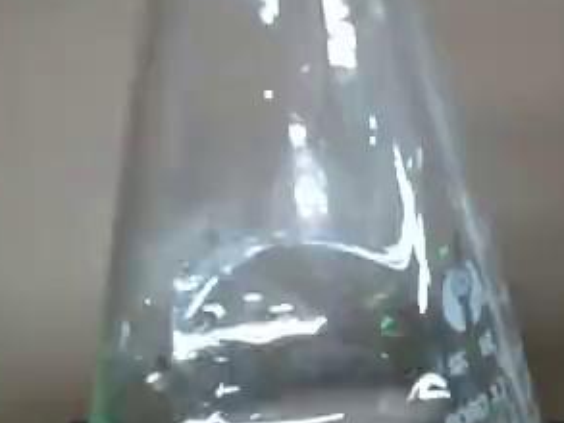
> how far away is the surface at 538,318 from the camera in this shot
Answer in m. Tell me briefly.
0.523 m or so.
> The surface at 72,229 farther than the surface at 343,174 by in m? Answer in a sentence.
The surface at 72,229 is farther by 0.143 m.
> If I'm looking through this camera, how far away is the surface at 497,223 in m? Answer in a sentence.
It's about 0.475 m away.
